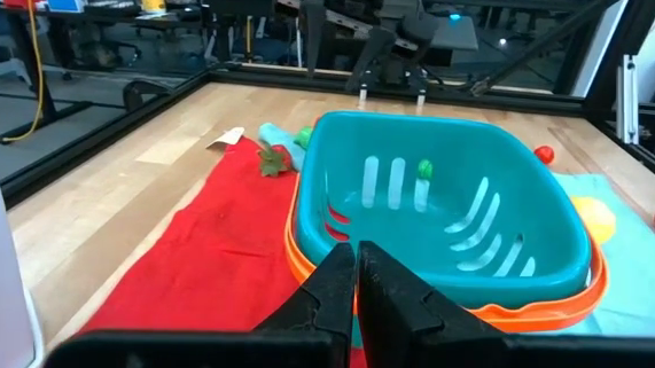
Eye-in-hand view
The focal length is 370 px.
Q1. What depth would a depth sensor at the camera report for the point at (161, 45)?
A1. About 3538mm.

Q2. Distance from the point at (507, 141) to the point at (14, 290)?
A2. It's about 330mm.

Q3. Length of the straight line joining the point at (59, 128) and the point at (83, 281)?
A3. Just about 2692mm.

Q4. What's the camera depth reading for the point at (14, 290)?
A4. Close to 178mm.

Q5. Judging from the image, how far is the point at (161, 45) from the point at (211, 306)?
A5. I get 3881mm.

